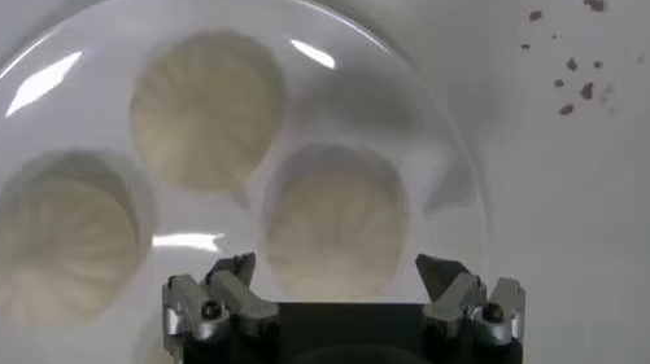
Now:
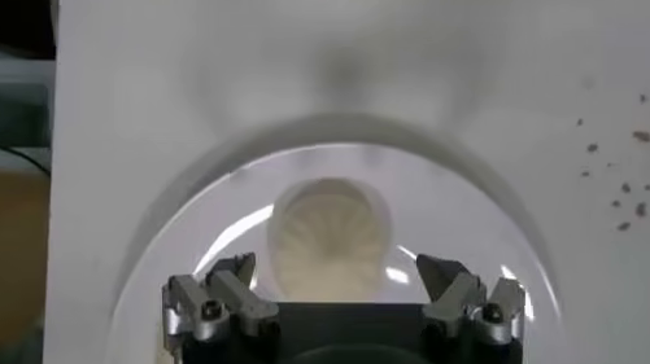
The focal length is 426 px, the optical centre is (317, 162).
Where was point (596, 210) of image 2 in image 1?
[536, 90]
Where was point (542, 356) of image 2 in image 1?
[464, 256]
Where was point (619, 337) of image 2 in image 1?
[555, 237]
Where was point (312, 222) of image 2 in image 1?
[189, 94]
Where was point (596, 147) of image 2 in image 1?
[539, 14]
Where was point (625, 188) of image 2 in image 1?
[572, 65]
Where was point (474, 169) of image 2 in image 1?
[392, 37]
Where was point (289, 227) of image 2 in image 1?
[162, 99]
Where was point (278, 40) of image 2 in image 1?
out of view
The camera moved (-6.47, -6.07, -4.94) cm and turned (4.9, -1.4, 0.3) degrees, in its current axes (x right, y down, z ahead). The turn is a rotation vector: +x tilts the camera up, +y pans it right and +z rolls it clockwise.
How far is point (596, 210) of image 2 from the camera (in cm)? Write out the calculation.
Same point in image 1: (536, 90)
Lens distortion: small
Corrected for the turn = (536, 90) rotated by (-4.9, 1.4, -0.3) degrees = (547, 125)
Parallax in y = 125 - 210 = -85 px
Pixels from centre = 125 - 162 = -37 px
Depth = (focal length × move down - pixels from centre × move ahead) / parallax = (426 × (-6.07) - (-37) × (-4.94)) / (-85) = (-2585.82 - 182.78) / (-85) = -2768.6 / (-85) = 32.6 cm
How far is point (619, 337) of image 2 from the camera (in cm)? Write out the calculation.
Same point in image 1: (555, 237)
Lens distortion: small
Corrected for the turn = (555, 237) rotated by (-4.9, 1.4, -0.3) degrees = (574, 275)
Parallax in y = 275 - 337 = -62 px
Pixels from centre = 275 - 162 = 113 px
Depth = (focal length × move down - pixels from centre × move ahead) / parallax = (426 × (-6.07) - 113 × (-4.94)) / (-62) = (-2585.82 - (-558.22)) / (-62) = -2027.6 / (-62) = 32.7 cm
